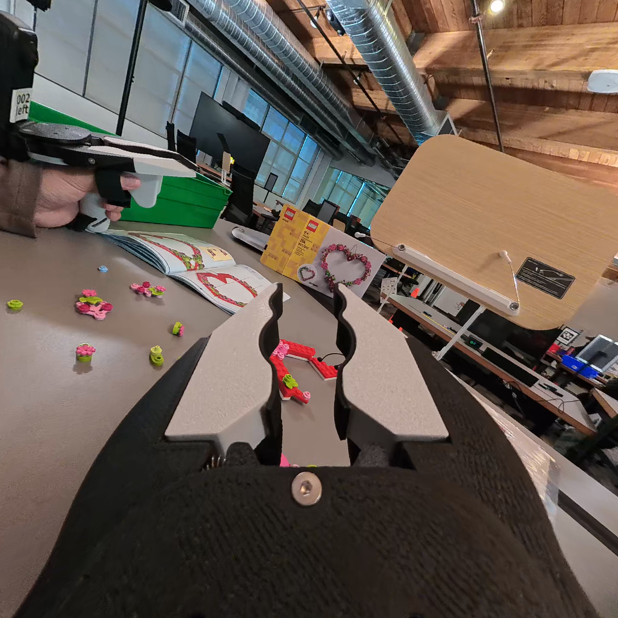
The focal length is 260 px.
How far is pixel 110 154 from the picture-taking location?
27.1 centimetres

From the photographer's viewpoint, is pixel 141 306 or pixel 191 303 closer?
pixel 141 306

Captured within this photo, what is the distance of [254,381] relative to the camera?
0.255ft

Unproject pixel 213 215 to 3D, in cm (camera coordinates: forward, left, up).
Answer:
(62.4, 23.0, 22.4)

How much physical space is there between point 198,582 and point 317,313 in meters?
0.436

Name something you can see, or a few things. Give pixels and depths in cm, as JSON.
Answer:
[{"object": "wooden book stand", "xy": [495, 227], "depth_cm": 42.9}]

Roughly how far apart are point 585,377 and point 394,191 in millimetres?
3786

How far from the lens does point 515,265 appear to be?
16.37 inches

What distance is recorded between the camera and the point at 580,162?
408.1cm

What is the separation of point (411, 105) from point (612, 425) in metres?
3.917

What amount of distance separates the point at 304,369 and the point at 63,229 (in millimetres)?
342

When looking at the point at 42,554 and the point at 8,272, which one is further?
the point at 8,272

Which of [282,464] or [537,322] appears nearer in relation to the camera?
[282,464]

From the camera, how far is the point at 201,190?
1.763ft

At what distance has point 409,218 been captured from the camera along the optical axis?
46.5 centimetres

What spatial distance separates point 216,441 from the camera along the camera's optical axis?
2.49 inches

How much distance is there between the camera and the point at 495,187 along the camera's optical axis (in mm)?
436

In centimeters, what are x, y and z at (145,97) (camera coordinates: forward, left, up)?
(486.4, 307.0, 396.4)
